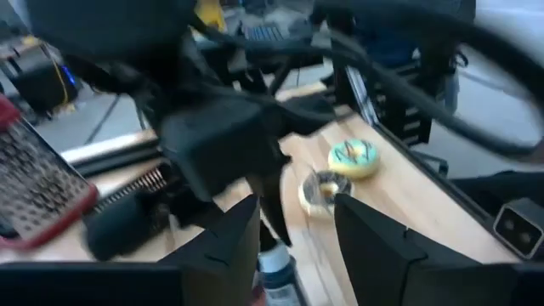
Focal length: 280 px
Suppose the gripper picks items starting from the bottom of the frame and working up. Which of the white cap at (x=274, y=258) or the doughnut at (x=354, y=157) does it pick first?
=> the white cap
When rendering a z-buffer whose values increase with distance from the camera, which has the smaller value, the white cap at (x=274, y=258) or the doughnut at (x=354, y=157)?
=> the white cap
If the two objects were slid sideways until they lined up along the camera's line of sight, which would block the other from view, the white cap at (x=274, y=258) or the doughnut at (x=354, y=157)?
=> the white cap
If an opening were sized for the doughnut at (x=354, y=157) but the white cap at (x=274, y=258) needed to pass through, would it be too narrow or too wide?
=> too wide
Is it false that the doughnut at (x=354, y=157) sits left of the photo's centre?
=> yes
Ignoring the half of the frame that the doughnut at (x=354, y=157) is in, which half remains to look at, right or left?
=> left
